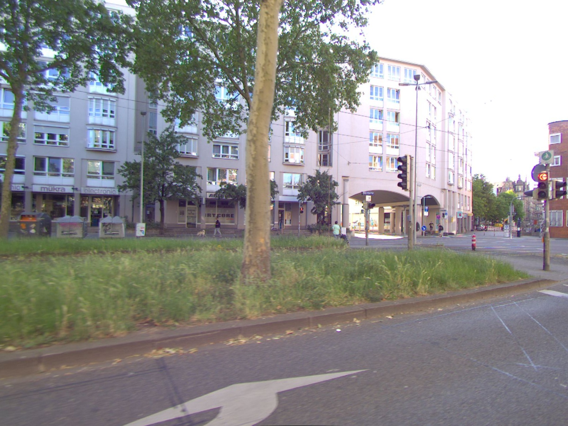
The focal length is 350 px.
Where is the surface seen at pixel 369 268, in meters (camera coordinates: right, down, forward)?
(1.74, 1.08, 7.03)

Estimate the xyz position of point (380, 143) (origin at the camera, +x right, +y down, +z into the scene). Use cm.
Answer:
(1153, -800, 4146)

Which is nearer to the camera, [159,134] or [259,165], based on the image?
[259,165]

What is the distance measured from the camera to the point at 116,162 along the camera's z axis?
33140mm

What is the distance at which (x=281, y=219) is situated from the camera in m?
40.3

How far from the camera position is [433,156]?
48.3 meters

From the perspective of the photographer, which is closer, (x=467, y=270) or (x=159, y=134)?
(x=467, y=270)

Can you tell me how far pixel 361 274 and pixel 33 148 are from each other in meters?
34.4

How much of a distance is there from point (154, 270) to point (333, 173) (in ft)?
111

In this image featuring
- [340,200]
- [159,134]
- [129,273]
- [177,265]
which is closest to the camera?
[129,273]

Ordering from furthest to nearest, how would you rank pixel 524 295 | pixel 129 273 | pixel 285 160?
pixel 285 160
pixel 524 295
pixel 129 273

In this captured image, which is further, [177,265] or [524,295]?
[524,295]

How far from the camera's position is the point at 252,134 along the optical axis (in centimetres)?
621

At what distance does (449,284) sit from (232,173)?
31.3 m

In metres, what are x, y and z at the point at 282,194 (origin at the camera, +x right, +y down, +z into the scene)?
(-0.16, -1.88, 37.49)

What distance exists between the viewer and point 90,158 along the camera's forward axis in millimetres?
32768

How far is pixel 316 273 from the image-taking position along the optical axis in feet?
21.9

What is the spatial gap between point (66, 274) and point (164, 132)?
27.3 m

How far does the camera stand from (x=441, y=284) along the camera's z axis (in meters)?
6.75

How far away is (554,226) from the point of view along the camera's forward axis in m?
52.6

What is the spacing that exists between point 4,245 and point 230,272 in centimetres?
992

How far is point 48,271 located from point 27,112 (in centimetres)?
3272

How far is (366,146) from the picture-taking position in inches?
1610
